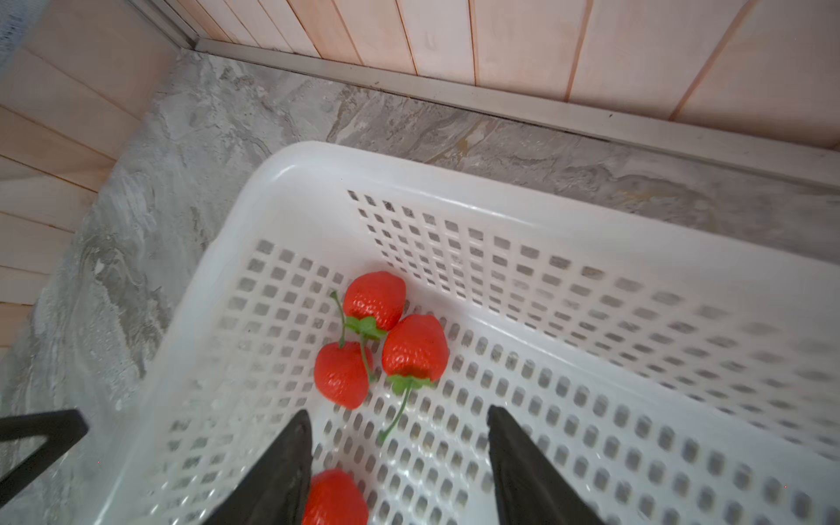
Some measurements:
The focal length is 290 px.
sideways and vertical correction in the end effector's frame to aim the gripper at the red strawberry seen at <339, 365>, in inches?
1.6 inches left, 2.0 inches down
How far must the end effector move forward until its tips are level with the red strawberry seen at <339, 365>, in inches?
3.0 inches
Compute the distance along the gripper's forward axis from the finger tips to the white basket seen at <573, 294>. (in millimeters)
45 millimeters
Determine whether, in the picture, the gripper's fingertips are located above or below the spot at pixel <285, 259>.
below
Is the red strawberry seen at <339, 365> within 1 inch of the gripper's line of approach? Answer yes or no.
no
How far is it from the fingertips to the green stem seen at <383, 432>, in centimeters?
11.9 centimeters
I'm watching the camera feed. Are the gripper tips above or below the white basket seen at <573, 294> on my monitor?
below
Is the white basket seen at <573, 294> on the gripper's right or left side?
right
